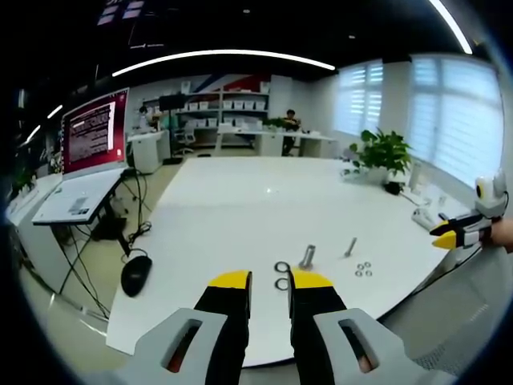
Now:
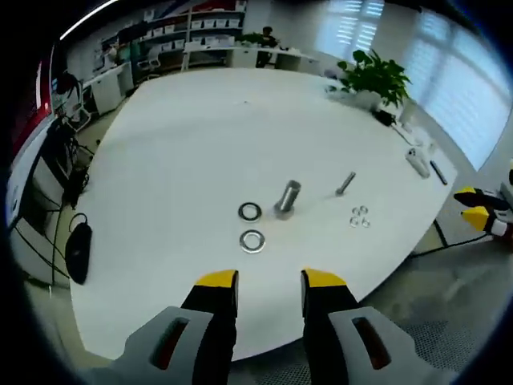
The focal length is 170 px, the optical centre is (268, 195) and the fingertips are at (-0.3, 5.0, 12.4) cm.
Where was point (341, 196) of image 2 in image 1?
[350, 256]
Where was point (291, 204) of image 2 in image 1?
[310, 261]
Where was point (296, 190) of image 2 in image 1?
[312, 250]
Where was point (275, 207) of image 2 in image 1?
[299, 264]
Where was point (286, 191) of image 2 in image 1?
[306, 252]
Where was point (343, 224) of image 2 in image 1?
[350, 276]
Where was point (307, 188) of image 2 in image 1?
[322, 251]
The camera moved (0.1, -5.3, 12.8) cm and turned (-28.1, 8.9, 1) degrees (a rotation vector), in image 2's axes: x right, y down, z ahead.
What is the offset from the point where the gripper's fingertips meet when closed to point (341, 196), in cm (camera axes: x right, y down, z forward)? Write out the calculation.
Match in image 1: (350, 256)
Lens distortion: too large to triangulate
Depth ≈ 31.7 cm
Right of the camera ≈ 14.7 cm
Down from the camera ≈ 0.1 cm
Offset = (right, down, depth) − fingertips = (14.7, 0.1, 31.7) − (-0.3, 5.0, 12.4) = (15.0, -4.9, 19.3) cm
Between the fingers? no
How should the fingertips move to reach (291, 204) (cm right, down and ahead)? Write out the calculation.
Match in image 1: (310, 261)
Lens distortion: too large to triangulate
Depth ≈ 24.7 cm
Right of the camera = (x − centre x) × depth ÷ focal length = (291 − 268) × 24.7 ÷ 170 = 3.3 cm
Down from the camera = (y − centre y) × depth ÷ focal length = (204 − 195) × 24.7 ÷ 170 = 1.3 cm
Offset = (right, down, depth) − fingertips = (3.3, 1.3, 24.7) − (-0.3, 5.0, 12.4) = (3.6, -3.7, 12.3) cm
Between the fingers? no
